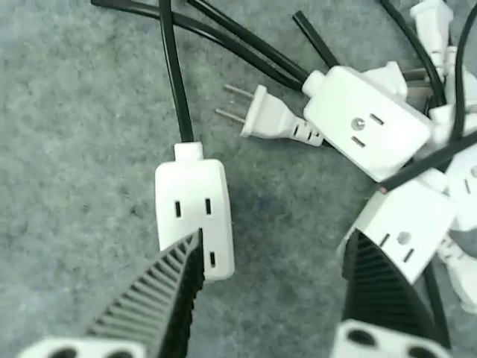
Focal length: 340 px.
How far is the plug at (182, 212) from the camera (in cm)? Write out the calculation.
Physical size ≈ 2.9 cm
Endpoints: (157, 215), (229, 209)
Apparent size = √((229 − 157)² + (215 − 209)²) = 72 px
Distance = focal length × physical size / apparent size = 340 × 2.9 / 72 = 13.7 cm
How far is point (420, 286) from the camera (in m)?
0.171
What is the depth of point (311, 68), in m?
0.178
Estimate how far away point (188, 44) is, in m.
0.171
